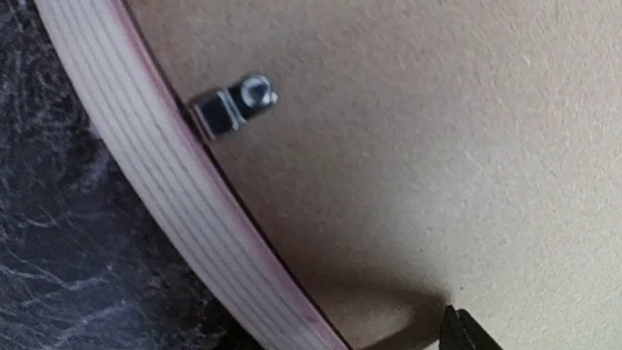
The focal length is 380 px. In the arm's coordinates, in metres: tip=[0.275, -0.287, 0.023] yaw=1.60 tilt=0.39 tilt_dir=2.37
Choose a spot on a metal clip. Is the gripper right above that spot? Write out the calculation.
Metal clip: pixel (233, 106)
Spot straight below the gripper: (351, 324)
Offset right in the image ≈ -0.025 m
Offset up in the image ≈ 0.060 m
Image right, in the arm's axes = (cos(yaw), sin(yaw)) = (cos(1.60), sin(1.60)) = (-0.029, 1.000)
Image up, in the arm's axes = (-sin(yaw), cos(yaw)) = (-1.000, -0.029)
Move = offset right × image right + offset up × image up = -0.025 × (-0.029, 1.000) + 0.060 × (-1.000, -0.029) = (-0.059, -0.027) m
Goal = tip + move = (0.275, -0.287) + (-0.059, -0.027) = (0.216, -0.314) m
Distance to move = √((-0.059)² + (-0.027)²) = 0.065 m
Lined up (within 0.02 m)? 0.065 ≥ 0.02, so no
